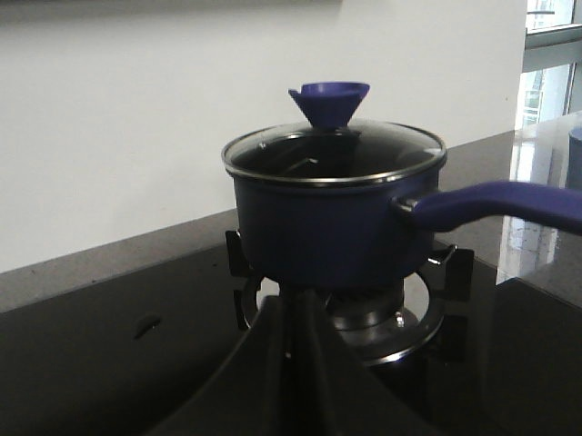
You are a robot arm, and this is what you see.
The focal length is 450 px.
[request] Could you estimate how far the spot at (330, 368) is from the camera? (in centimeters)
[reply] The range from the camera to the spot at (330, 368) is 7.9 cm.
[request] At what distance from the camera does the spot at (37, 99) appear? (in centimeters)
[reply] The spot at (37, 99) lies at roughly 46.8 cm from the camera.
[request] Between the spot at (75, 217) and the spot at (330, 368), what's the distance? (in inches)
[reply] As the crow flies, the spot at (75, 217) to the spot at (330, 368) is 20.3 in.
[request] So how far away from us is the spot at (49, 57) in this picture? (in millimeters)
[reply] Along the camera's viewing axis, the spot at (49, 57) is 461 mm out.
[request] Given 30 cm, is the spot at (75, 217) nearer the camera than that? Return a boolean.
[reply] False
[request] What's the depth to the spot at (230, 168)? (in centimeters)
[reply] Along the camera's viewing axis, the spot at (230, 168) is 30.3 cm out.
